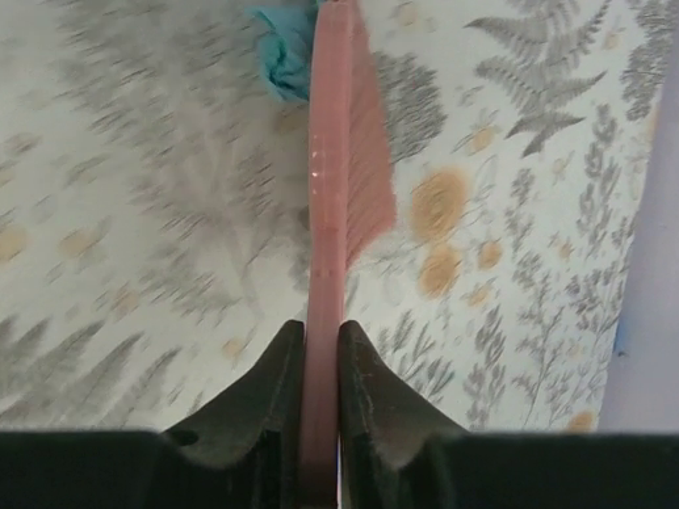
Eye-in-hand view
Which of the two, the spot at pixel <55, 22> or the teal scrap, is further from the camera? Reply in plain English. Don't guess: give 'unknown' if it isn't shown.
The teal scrap is the farther one.
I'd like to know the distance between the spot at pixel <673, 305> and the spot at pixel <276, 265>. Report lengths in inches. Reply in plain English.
~12.2 inches
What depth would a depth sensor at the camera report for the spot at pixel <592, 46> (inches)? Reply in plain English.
The spot at pixel <592, 46> sits about 12.5 inches away.
